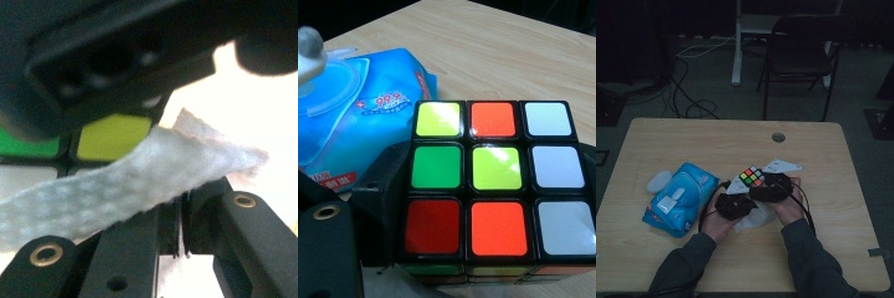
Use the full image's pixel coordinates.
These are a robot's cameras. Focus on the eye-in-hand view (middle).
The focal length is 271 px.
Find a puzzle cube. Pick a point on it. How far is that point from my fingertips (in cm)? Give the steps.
Where the fingertips would meet: at (485, 164), depth: about 11.2 cm
Puzzle cube: at (498, 180), depth: about 9.0 cm
Forward = object depth - fingertip depth = 9.0 - 11.2 = -2.2 cm
Right of the fingertips: about 0.3 cm
Down from the fingertips: about 0.4 cm
Distance = sqrt(forward^2 + right^2 + down^2) = sqrt((-2.2)^2 + 0.3^2 + 0.4^2) = 2.3 cm
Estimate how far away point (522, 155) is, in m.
0.10
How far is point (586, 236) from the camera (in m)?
0.08
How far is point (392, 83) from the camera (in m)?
0.23
